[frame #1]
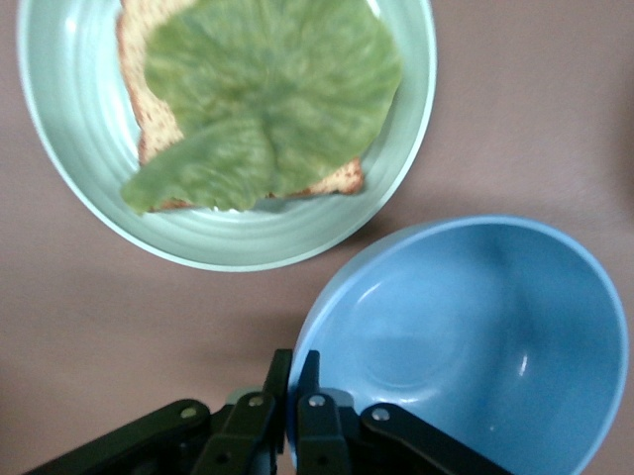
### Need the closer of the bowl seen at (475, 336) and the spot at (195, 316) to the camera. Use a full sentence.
Between the spot at (195, 316) and the bowl seen at (475, 336), the nearer to the camera turns out to be the bowl seen at (475, 336).

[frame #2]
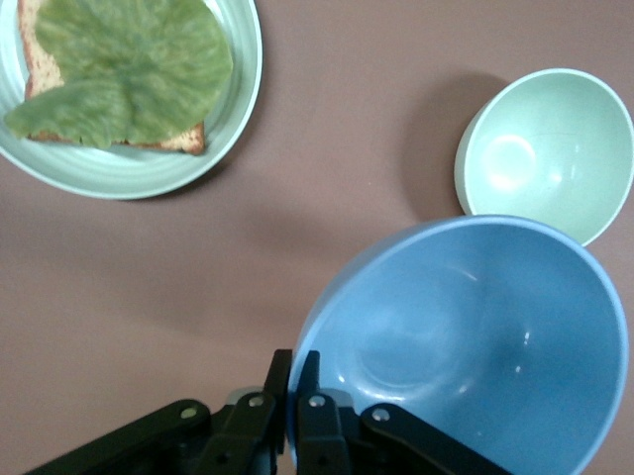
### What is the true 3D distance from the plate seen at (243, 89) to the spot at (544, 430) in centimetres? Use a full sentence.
The Euclidean distance from the plate seen at (243, 89) to the spot at (544, 430) measures 26.4 cm.

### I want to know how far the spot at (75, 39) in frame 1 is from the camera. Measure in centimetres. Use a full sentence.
The distance between the lens and the spot at (75, 39) in frame 1 is 19.5 cm.

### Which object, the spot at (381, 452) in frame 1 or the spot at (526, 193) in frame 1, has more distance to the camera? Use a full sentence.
Of the spot at (381, 452) in frame 1 and the spot at (526, 193) in frame 1, the one sitting further away is the spot at (526, 193) in frame 1.

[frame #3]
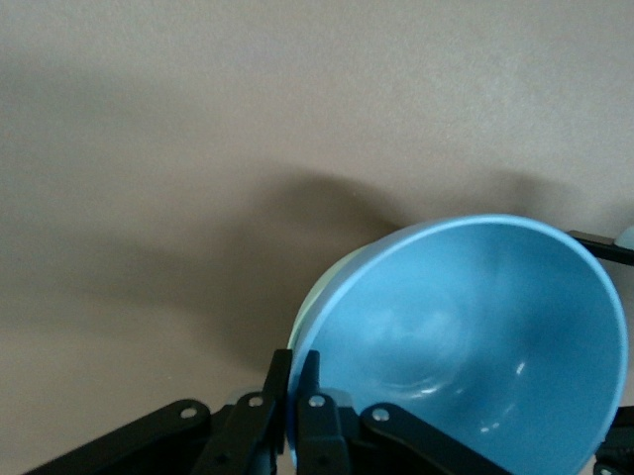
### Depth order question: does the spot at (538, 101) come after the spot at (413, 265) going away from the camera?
Yes.

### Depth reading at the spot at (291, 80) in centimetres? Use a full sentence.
In this image, the depth of the spot at (291, 80) is roughly 19.6 cm.

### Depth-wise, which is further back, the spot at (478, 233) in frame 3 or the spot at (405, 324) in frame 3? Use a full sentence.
Of the spot at (478, 233) in frame 3 and the spot at (405, 324) in frame 3, the one farther from the camera is the spot at (405, 324) in frame 3.

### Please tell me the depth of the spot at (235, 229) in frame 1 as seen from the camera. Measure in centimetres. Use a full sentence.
The camera's distance to the spot at (235, 229) in frame 1 comes out to 21.8 cm.

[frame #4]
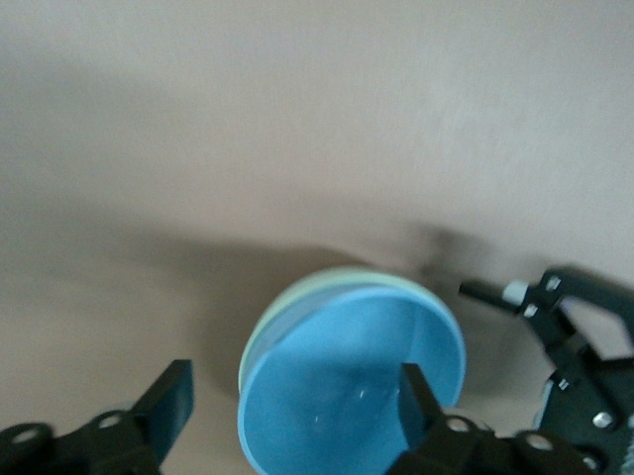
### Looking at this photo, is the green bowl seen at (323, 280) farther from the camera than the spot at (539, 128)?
No.

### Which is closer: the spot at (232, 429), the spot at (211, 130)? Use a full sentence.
Of the two, the spot at (232, 429) and the spot at (211, 130), the one nearest the camera is the spot at (211, 130).

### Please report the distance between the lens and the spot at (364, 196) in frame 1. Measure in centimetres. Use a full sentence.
Looking through the camera, the spot at (364, 196) in frame 1 is about 20.7 cm away.

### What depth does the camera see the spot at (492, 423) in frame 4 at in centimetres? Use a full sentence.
In camera coordinates, the spot at (492, 423) in frame 4 has a depth of 32.3 cm.

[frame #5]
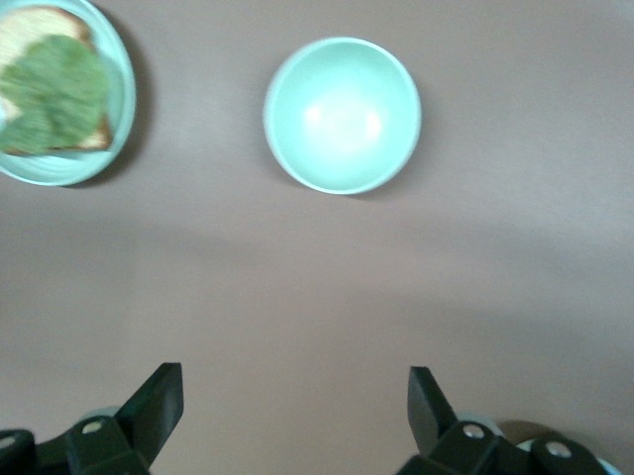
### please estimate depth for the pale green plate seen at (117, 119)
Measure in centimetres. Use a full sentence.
The pale green plate seen at (117, 119) has a depth from the camera of 39.8 cm.

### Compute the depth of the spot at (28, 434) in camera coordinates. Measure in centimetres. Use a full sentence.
From the lens, the spot at (28, 434) is about 10.2 cm away.

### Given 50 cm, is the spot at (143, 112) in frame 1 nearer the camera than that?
Yes.

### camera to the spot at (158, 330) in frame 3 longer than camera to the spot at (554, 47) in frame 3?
Yes.

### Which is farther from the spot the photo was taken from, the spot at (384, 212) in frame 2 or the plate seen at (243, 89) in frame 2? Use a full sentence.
As for the spot at (384, 212) in frame 2 and the plate seen at (243, 89) in frame 2, the farther away is the spot at (384, 212) in frame 2.

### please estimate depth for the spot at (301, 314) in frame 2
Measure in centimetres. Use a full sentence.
The range from the camera to the spot at (301, 314) in frame 2 is 32.5 cm.

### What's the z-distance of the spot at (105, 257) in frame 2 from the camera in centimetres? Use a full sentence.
In camera coordinates, the spot at (105, 257) in frame 2 has a depth of 29.6 cm.

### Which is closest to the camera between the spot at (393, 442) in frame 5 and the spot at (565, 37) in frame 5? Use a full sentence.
Of the spot at (393, 442) in frame 5 and the spot at (565, 37) in frame 5, the camera is closer to the spot at (565, 37) in frame 5.

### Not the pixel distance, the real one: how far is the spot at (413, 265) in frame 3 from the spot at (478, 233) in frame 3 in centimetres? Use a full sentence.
A string stretched from the spot at (413, 265) in frame 3 to the spot at (478, 233) in frame 3 would measure 3.1 cm.

